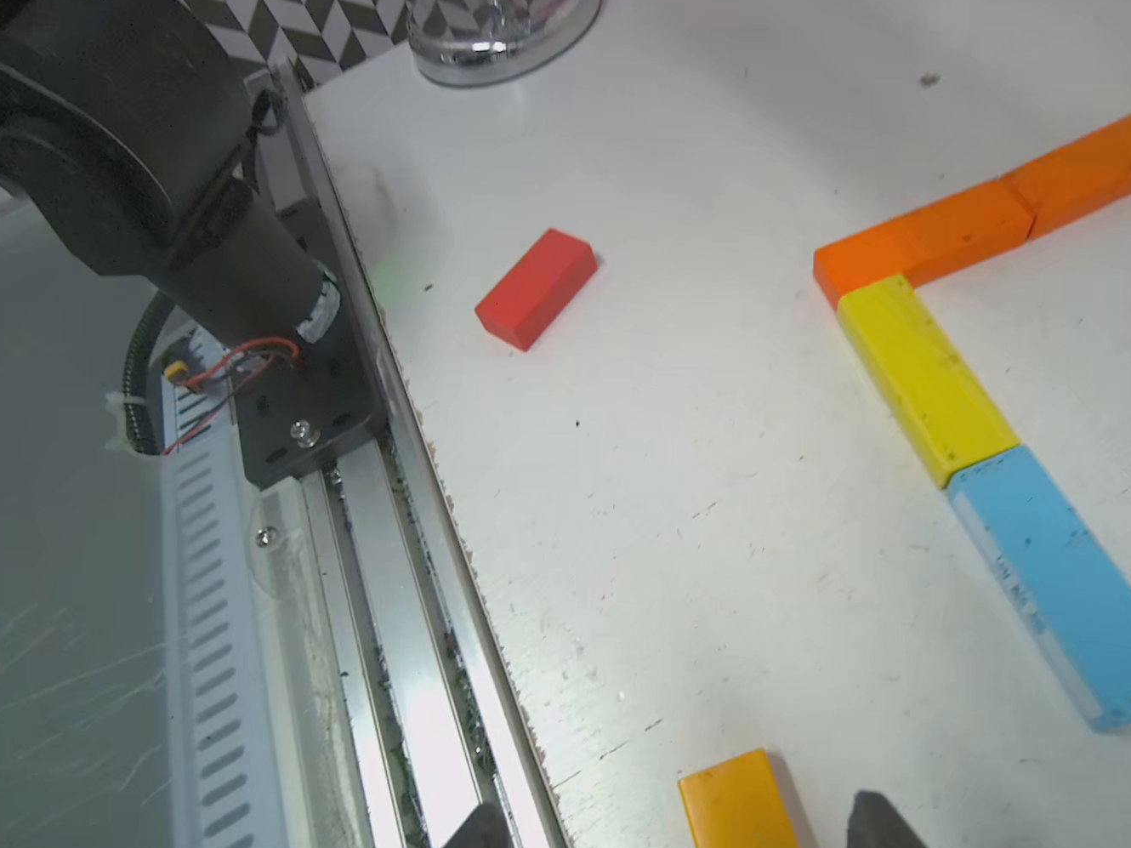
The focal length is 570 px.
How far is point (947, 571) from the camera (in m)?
0.200
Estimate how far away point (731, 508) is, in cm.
22.5
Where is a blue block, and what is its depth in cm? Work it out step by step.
Position in the image: (1116, 661)
Edge pixels: (1025, 621), (1110, 559)
Size in pixels = √((1110 - 1025)² + (621 - 559)²) = 105 px
Physical size ≈ 3.2 cm
Distance from the camera = focal length · physical size / size in pixels = 570 · 3.2 / 105 = 17.4 cm
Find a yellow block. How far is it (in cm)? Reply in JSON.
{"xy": [951, 419], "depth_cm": 21.3}
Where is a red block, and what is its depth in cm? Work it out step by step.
Position in the image: (520, 306)
Edge pixels: (495, 335), (579, 240)
Size in pixels = √((579 - 495)² + (335 - 240)²) = 127 px
Physical size ≈ 6.4 cm
Distance from the camera = focal length · physical size / size in pixels = 570 · 6.4 / 127 = 28.7 cm
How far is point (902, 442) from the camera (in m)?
0.225
